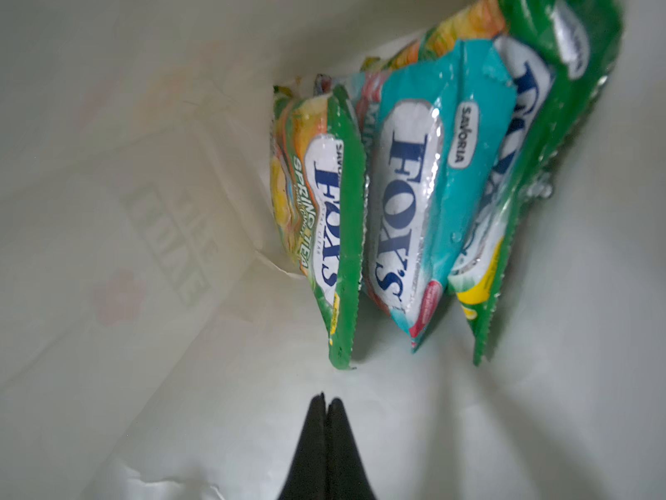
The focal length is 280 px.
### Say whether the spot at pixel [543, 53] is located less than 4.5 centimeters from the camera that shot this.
No.

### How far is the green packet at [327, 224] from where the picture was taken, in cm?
16.4 centimeters.

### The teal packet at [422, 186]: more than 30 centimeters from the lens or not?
No.

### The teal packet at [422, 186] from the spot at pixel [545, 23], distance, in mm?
64 millimeters.

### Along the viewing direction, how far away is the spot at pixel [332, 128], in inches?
5.5 inches.

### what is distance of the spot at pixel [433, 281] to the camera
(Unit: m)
0.149 meters.

